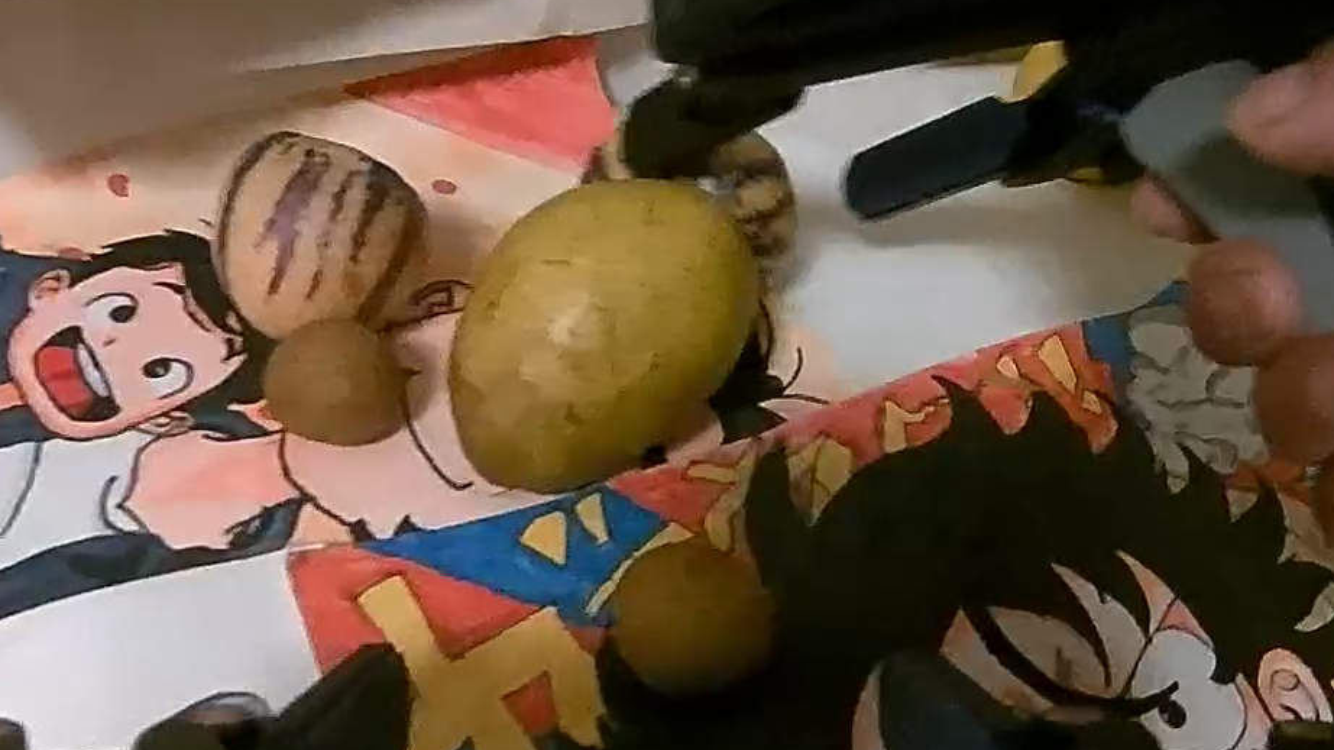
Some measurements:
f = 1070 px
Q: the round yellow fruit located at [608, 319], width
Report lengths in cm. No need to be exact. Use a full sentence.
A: Width-wise, the round yellow fruit located at [608, 319] comes in at 5 centimeters.
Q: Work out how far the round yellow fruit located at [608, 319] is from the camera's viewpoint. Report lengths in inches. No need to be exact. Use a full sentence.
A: The z-distance from the camera to the round yellow fruit located at [608, 319] is 8 inches.
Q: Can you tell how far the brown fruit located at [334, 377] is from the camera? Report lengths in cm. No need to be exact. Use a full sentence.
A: From where the picture was taken, the brown fruit located at [334, 377] is about 22 centimeters away.
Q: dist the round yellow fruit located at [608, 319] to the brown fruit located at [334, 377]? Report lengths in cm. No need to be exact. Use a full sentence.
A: The distance separating the round yellow fruit located at [608, 319] and the brown fruit located at [334, 377] is roughly 6 centimeters.
